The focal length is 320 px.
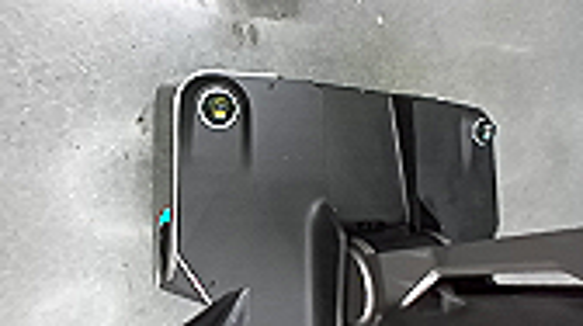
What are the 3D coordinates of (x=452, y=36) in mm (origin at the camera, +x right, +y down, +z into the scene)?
(534, -420, 1041)

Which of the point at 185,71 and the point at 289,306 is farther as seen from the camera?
the point at 185,71

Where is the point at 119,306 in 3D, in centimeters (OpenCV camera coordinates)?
(-36.7, 30.8, 67.2)

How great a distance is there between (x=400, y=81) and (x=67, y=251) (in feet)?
3.118

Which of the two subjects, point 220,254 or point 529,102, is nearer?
point 220,254

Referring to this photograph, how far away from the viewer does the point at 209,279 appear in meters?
0.417

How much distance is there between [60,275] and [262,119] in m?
0.536

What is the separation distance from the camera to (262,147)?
46.2 cm

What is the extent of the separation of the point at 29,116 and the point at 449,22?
1166 mm

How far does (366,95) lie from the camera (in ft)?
2.014

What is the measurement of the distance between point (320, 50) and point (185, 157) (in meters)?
0.553

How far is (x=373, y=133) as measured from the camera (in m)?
0.601

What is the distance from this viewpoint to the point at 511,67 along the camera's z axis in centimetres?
117.6

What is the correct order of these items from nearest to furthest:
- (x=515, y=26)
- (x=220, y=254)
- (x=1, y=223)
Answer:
(x=220, y=254) → (x=1, y=223) → (x=515, y=26)

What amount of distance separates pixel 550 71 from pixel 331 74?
3.437 ft

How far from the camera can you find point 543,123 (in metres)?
1.280

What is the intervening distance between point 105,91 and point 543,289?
0.745 m

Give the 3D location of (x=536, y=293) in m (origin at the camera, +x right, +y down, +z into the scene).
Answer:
(0.201, 0.107, 0.259)

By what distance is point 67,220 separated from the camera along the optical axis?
63.0 cm

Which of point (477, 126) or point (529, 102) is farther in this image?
point (529, 102)

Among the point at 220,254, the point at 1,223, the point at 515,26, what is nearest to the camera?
the point at 220,254

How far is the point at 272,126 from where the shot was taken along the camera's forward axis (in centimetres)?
47.2

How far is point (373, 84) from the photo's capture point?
36.02 inches
